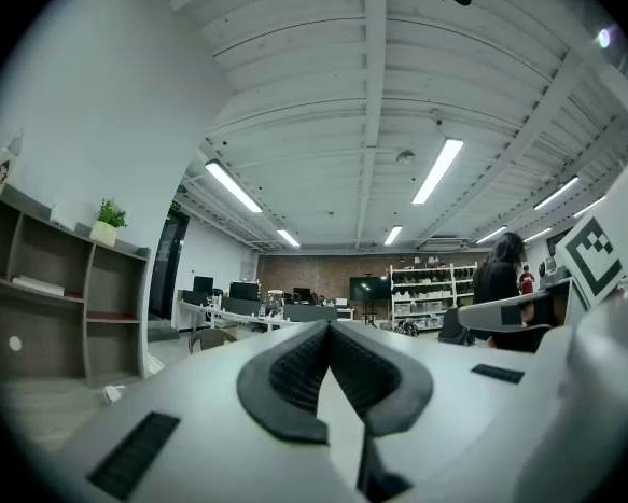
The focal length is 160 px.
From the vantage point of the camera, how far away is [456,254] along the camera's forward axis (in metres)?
4.110

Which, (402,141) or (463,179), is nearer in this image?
(402,141)

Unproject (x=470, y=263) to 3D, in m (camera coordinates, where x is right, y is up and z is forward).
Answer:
(4.986, -0.440, 3.923)

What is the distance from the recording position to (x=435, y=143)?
4.526 feet

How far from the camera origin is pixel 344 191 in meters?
2.502

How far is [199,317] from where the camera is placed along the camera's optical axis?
3.113 meters

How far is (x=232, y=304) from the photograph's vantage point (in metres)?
2.445

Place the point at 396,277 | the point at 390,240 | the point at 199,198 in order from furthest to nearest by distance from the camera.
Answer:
the point at 396,277, the point at 390,240, the point at 199,198

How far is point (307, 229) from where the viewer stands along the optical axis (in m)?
4.144

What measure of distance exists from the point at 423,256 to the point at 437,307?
5.100 feet

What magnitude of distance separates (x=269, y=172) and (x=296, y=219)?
4.912ft

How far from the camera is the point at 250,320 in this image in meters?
2.263

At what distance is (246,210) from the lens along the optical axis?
3170mm

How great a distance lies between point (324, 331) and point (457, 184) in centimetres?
320.1

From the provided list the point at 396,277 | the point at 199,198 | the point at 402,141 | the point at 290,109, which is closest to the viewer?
the point at 290,109

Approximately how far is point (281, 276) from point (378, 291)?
2953 millimetres

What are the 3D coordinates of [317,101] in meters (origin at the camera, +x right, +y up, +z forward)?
(0.008, 1.376, 1.163)

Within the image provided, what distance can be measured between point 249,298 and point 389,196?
9.414 feet

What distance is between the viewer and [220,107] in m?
0.939

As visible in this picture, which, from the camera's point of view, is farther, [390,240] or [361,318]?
[361,318]

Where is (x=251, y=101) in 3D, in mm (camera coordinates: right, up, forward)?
(-619, 1407, 1153)

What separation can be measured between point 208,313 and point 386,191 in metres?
3.941

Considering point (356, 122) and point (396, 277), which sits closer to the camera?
point (356, 122)
